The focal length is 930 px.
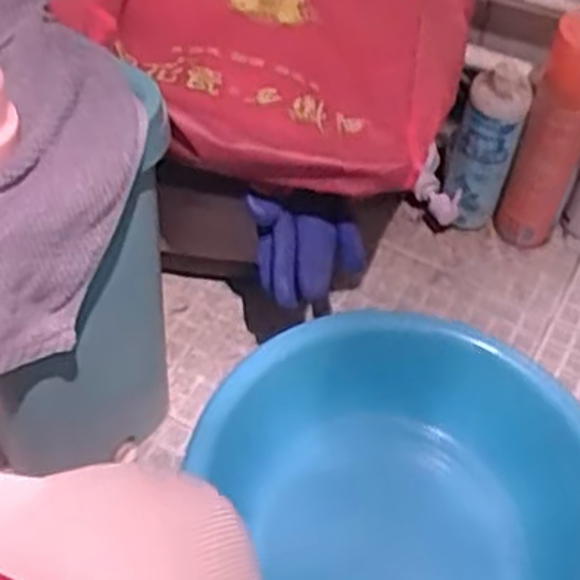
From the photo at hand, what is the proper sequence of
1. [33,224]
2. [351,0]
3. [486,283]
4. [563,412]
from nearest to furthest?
[33,224]
[563,412]
[351,0]
[486,283]

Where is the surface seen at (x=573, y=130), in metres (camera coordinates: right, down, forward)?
(0.261, -0.148, 0.873)

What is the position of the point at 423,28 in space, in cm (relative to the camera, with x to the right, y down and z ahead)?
(12.3, -24.2, 86.7)

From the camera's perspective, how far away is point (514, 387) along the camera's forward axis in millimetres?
766

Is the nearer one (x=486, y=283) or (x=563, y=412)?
(x=563, y=412)

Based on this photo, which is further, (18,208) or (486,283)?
(486,283)

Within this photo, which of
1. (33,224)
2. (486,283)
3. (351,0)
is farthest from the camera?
(486,283)

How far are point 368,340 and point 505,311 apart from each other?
9.65 inches

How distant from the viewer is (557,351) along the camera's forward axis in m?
0.95

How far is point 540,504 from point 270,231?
30.8 centimetres

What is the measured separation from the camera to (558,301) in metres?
0.99

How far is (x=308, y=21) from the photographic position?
836mm

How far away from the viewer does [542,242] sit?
1.02 meters

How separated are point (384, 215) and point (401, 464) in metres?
0.35

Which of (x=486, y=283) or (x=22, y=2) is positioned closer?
(x=22, y=2)

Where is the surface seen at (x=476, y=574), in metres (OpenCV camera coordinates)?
(0.149, 0.229, 0.763)

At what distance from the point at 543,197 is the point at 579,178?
0.04 meters

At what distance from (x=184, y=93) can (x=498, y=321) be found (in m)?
0.42

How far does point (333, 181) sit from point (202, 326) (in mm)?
301

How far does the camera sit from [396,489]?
31.68 inches

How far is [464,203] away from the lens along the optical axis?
3.274ft

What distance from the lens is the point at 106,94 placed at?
22.65 inches

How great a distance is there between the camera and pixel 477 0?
948 millimetres
